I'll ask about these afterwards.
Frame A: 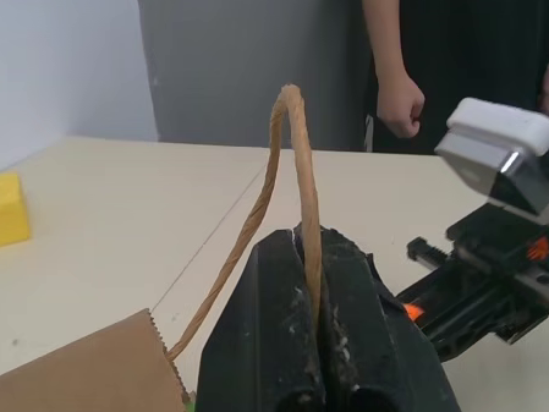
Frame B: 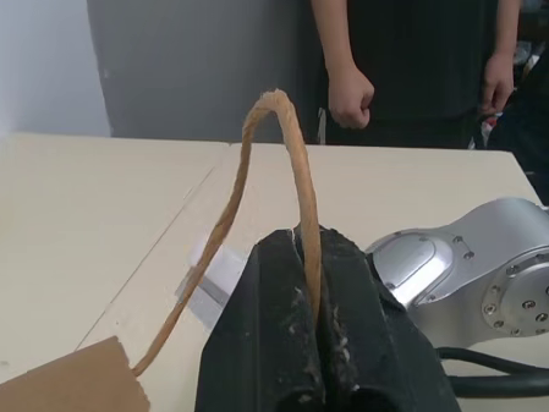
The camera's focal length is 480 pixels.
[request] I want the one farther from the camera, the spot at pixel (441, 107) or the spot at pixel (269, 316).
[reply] spot at pixel (441, 107)
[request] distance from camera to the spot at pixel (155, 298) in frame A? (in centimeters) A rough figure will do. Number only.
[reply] 44
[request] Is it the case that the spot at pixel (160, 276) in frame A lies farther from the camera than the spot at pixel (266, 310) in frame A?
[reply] yes
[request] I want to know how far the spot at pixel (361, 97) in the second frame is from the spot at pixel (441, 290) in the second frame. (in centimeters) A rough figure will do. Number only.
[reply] 69
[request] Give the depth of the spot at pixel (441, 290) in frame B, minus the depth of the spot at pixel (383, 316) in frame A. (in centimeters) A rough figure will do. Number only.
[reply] 15
